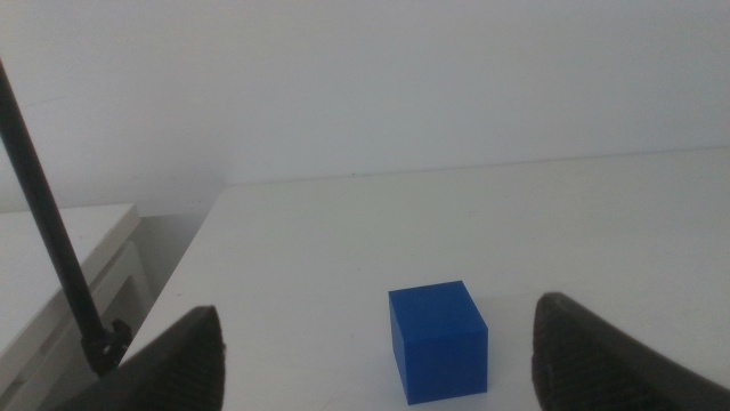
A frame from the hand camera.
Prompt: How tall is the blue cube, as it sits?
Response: I'd say 5.6 centimeters.

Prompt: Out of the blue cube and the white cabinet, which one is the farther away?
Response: the white cabinet

